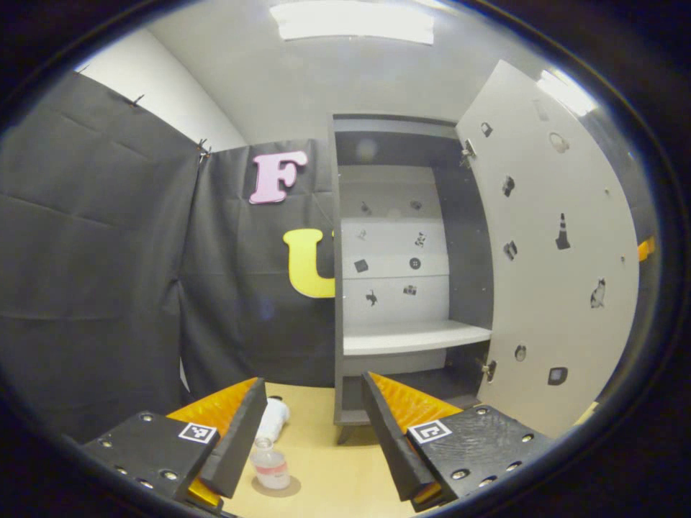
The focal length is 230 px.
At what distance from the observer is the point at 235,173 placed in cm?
101.8

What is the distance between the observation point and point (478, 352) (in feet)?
1.63

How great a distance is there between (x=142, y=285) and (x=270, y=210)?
67.7 centimetres

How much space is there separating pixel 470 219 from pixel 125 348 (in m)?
1.26

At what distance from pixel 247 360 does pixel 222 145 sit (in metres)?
2.12

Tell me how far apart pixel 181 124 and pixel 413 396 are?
214.8 centimetres

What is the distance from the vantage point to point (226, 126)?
1808 millimetres

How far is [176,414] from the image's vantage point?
0.207 feet

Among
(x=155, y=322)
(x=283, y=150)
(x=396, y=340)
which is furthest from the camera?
(x=283, y=150)

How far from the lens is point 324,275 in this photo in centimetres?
89.8

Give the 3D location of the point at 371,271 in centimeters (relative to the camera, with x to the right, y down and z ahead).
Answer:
(8.7, 4.6, 74.8)

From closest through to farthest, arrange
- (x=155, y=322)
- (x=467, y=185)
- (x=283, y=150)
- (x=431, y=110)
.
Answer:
(x=467, y=185) → (x=155, y=322) → (x=283, y=150) → (x=431, y=110)

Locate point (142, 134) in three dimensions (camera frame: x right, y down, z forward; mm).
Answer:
(-951, -719, 621)

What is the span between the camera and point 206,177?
998 mm

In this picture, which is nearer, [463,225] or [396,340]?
[396,340]

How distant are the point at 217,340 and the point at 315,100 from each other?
8.346 ft

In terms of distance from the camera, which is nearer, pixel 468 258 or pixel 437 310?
pixel 468 258

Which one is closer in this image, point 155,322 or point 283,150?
point 155,322

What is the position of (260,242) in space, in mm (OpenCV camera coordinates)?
(-360, -84, 932)

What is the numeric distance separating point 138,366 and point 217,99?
2695mm

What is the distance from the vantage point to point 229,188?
0.99 m

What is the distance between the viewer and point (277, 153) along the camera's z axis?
3.474 feet

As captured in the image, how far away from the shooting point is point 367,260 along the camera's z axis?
2.473ft
